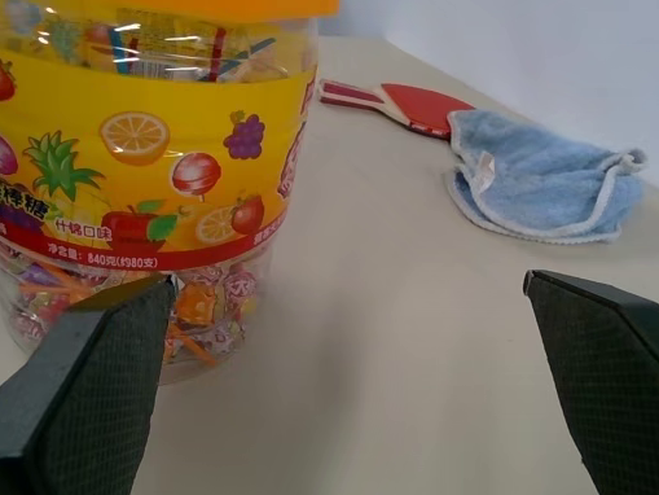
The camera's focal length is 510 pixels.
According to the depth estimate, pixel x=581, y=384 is 83 millimeters from the camera.
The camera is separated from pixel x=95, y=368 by 67 millimeters.
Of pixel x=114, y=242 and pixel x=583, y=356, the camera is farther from pixel x=114, y=242.
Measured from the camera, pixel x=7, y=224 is 164 millimeters away.
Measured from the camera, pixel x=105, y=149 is 146 millimeters away.
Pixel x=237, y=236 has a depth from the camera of 199 millimeters.
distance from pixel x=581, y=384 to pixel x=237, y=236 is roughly 142 millimeters
